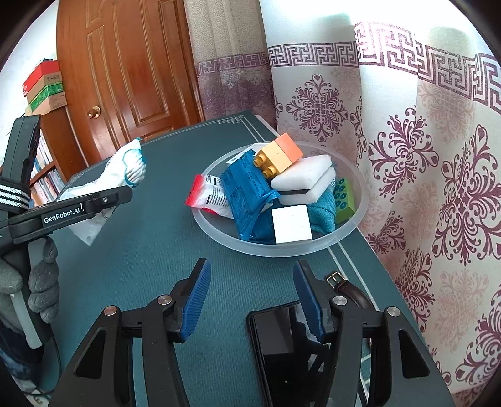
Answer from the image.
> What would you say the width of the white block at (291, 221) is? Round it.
3 cm.
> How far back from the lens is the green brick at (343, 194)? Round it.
21 cm.
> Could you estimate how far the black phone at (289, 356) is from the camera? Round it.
12 cm.
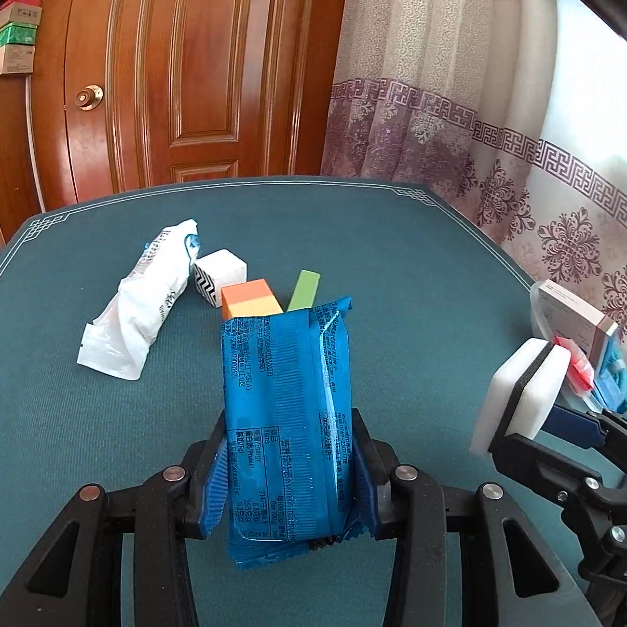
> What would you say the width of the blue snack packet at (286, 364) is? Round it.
4 cm.
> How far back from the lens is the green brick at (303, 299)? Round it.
20 cm.
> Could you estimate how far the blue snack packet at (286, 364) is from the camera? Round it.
10 cm.
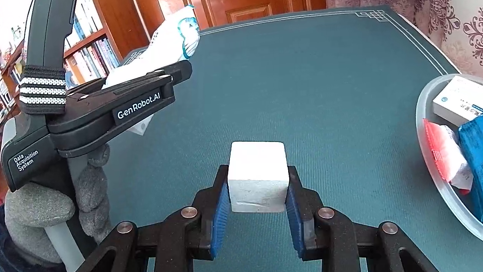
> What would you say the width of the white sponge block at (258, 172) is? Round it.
3 cm.
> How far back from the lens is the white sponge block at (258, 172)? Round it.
10 cm.
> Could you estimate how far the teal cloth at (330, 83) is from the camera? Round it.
28 cm.
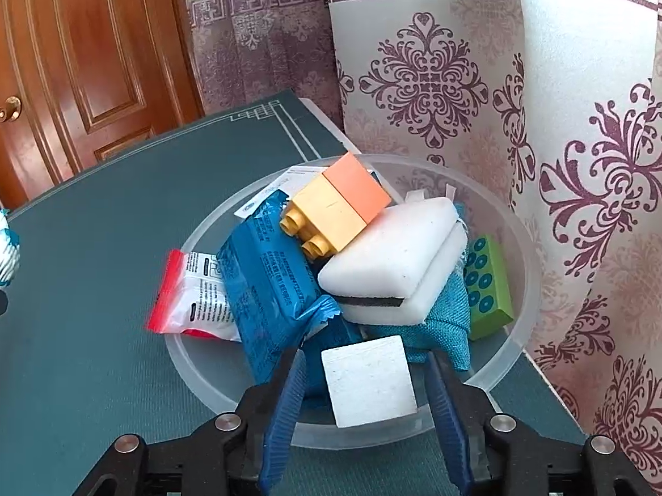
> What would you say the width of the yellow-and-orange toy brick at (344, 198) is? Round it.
3 cm.
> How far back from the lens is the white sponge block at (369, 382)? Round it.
12 cm.
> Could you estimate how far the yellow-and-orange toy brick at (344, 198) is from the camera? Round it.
15 cm.
